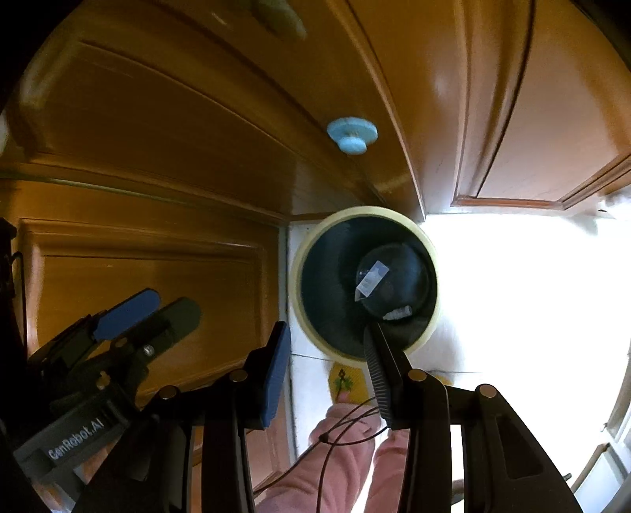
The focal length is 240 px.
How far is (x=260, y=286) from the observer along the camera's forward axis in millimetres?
599

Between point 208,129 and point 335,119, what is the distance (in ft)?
0.335

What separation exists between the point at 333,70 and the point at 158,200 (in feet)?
1.149

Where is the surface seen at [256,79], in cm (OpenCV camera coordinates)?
(-4.0, -10.9, 10.6)

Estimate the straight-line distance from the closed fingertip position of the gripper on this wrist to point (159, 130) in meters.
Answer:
0.202

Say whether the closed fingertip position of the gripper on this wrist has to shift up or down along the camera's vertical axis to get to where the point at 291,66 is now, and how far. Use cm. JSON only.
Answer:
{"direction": "up", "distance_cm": 14.6}

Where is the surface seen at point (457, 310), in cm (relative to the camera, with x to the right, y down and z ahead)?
(27.7, 8.9, 45.3)

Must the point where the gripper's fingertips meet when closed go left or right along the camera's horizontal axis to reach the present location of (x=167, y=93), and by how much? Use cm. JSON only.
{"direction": "left", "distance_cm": 10.1}

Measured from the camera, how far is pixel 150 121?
0.406 feet

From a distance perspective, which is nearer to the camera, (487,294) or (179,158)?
(179,158)

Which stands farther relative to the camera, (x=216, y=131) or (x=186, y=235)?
(x=186, y=235)

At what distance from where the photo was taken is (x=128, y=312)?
9.1 cm

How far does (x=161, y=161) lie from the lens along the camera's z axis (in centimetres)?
19.8

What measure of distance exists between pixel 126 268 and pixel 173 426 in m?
0.354

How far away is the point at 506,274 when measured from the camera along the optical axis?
0.409 meters

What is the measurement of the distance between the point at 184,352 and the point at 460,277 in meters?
0.564

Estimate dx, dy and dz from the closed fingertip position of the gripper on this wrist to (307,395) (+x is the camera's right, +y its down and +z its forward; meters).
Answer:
(-0.054, 0.336, 0.511)

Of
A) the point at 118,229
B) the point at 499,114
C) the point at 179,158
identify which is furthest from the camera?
the point at 118,229

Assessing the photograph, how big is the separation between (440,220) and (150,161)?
20.19 inches

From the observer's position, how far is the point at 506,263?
411 mm

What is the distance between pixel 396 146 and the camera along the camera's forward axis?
193mm

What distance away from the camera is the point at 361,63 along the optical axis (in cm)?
9.7

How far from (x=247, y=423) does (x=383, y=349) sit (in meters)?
0.059

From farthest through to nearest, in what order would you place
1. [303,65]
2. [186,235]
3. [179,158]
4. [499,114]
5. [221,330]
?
[221,330] > [186,235] > [179,158] > [499,114] > [303,65]

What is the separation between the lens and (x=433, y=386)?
6.7cm

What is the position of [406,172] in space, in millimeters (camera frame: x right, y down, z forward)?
(89, -106, 245)

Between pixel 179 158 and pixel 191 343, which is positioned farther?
pixel 191 343
